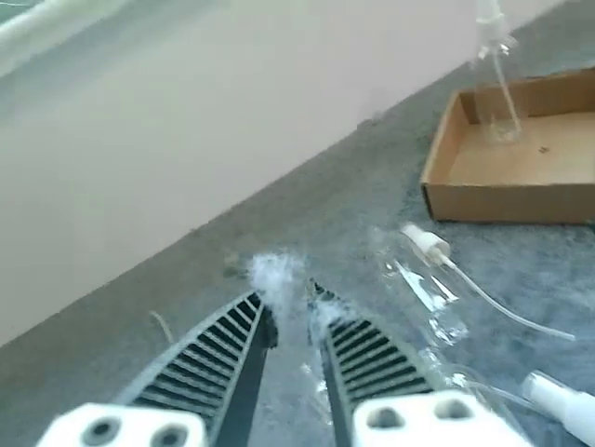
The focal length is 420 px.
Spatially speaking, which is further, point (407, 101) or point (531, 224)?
point (407, 101)

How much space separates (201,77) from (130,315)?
0.873 ft

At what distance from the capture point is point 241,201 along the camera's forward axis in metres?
0.52

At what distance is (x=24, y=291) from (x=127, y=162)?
7.90 inches

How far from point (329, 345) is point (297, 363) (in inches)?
9.08

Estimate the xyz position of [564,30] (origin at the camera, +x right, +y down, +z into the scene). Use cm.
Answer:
(30.8, -22.1, 48.1)

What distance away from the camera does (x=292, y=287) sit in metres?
0.12

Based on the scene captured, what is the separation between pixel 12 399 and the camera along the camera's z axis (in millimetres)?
437

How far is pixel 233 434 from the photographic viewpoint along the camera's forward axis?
0.08 meters

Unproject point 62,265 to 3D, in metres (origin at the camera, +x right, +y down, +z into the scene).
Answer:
(-0.276, 0.051, 0.497)

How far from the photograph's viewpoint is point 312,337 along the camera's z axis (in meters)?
0.11

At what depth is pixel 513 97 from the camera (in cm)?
39.3

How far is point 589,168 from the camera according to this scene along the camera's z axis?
0.33 metres

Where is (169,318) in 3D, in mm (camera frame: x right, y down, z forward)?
(-127, 96, 421)

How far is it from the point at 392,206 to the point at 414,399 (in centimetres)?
33.4

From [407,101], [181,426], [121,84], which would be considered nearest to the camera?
[181,426]

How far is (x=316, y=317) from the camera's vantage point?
11.4cm

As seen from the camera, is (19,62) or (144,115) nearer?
(19,62)

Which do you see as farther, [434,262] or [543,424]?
[434,262]

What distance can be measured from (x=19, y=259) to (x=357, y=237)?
0.38 metres

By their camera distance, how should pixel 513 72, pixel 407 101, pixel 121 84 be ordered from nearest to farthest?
pixel 513 72, pixel 121 84, pixel 407 101

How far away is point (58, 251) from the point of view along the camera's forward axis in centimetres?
48.8

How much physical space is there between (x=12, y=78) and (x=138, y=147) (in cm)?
12.8
